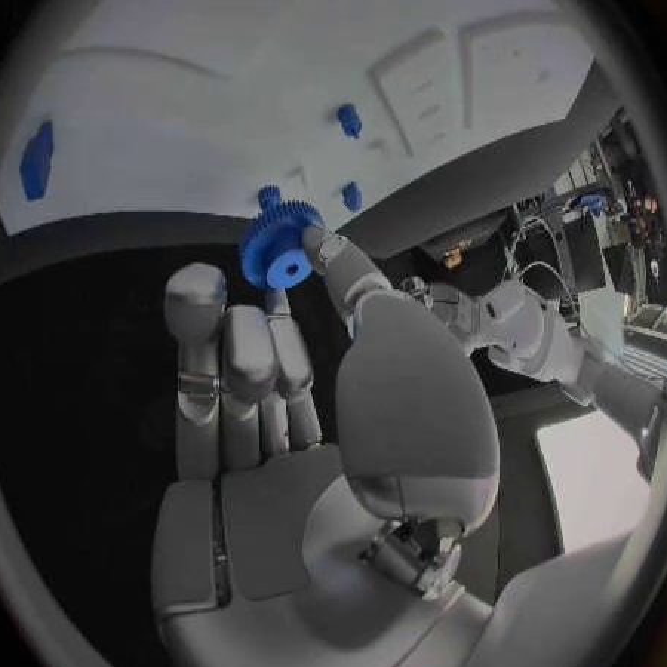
what depth is the surface at (323, 171) at
I need it in cm. Format: JSON
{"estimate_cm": 16.7}
Which is further into the scene, the surface at (403, 180) or the surface at (435, 148)? Format: JSON
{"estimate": "surface at (403, 180)"}
Say whether the surface at (467, 137) is located less than 30 cm from the camera that shot this. Format: JSON
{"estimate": true}
What distance is the surface at (310, 328) from the camera at? I need it in cm. Format: JSON
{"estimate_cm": 85.9}
Estimate depth: the surface at (289, 188). I need it in cm. Format: JSON
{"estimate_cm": 17.3}
